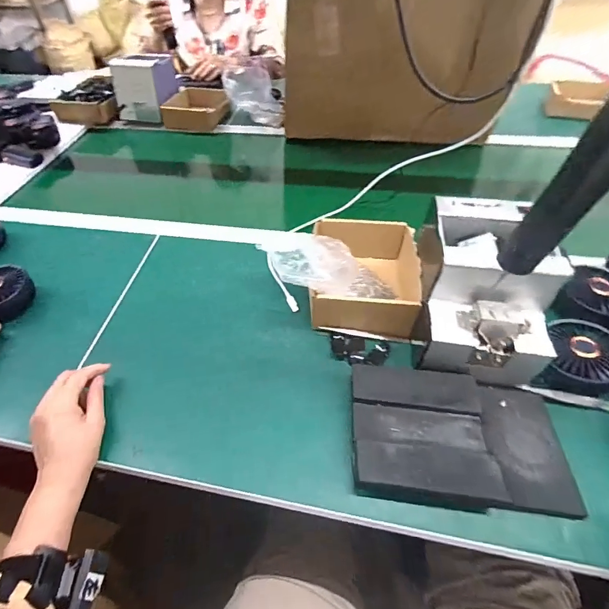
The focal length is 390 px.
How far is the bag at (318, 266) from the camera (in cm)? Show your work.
Edges: (257, 244), (394, 297)
Actual size ~ 20.9 cm
Size in the image = sqrt((394 - 257)**2 + (297 - 244)**2) = 147 px
Distance from the camera = focal length * actual size / size in the image = 390 * 20.9 / 147 = 55.4 cm
